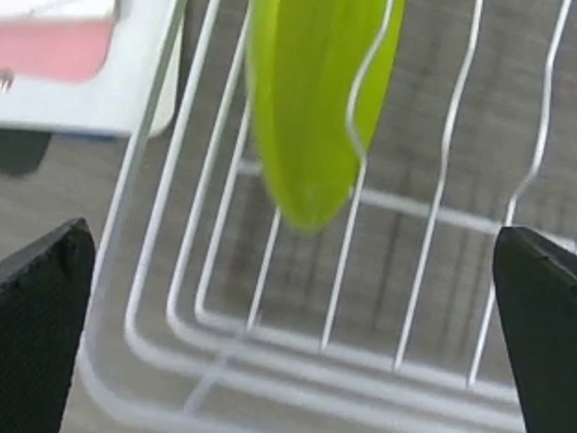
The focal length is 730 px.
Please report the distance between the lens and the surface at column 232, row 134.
31.3 cm
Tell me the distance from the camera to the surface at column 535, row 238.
13.3 cm
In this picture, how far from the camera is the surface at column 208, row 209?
31.2 cm
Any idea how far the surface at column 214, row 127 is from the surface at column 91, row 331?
9.9 cm
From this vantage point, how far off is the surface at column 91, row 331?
31.1 cm
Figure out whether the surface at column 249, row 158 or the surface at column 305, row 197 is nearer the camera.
the surface at column 305, row 197
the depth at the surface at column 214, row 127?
31.3 cm
